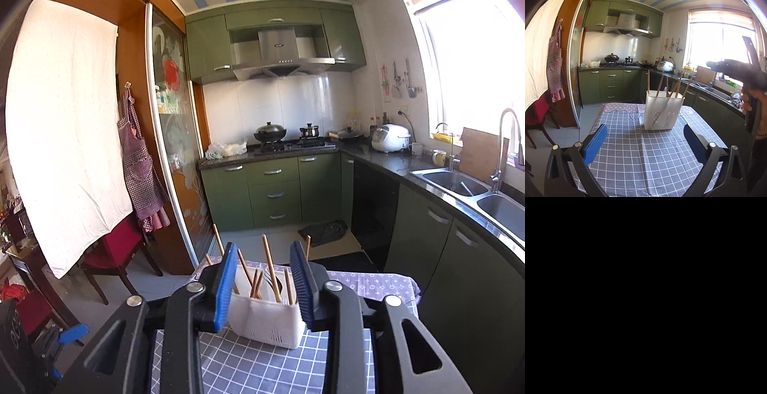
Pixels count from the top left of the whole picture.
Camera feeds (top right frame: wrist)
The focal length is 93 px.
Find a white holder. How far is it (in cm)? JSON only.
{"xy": [663, 112], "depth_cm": 34.4}
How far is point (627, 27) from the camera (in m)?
1.432
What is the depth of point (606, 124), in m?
0.375
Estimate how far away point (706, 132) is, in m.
0.379
